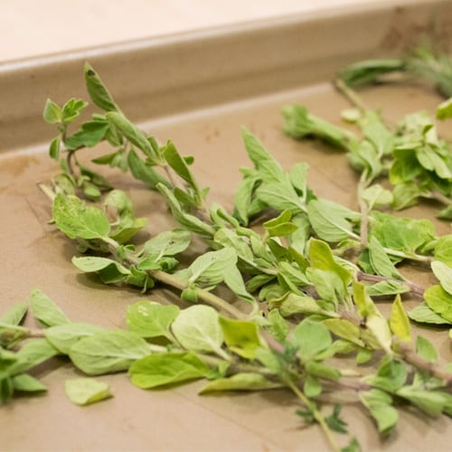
the small green leaflet at x=166, y=370 end-to-end length: 2.2 cm
the small green leaflet at x=166, y=370 distance from lens: 30.7 cm
